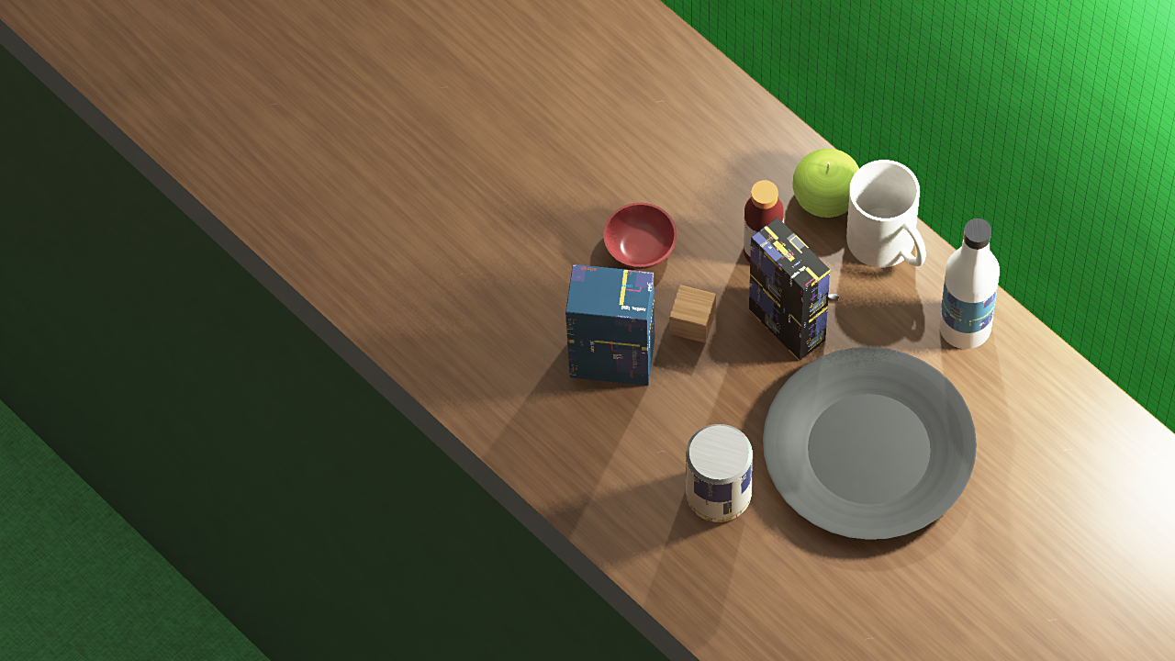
For this image, is the camera closer to point column 928, row 207 or not, when compared with the box at column 610, row 324?
(A) Yes (B) No
B
the camera and the can at column 719, row 473 more than 9.1 metres apart?
(A) No (B) Yes
A
8.4 metres: is the plate at column 869, row 442 farther than that from the camera?
(A) Yes (B) No
B
the depth at the bottle at column 969, row 289?
(A) 4.5 metres (B) 2.6 metres (C) 7.6 metres
A
Compute the depth of point column 855, row 476 in camera coordinates.
(A) 2.1 metres (B) 3.1 metres (C) 4.5 metres
C
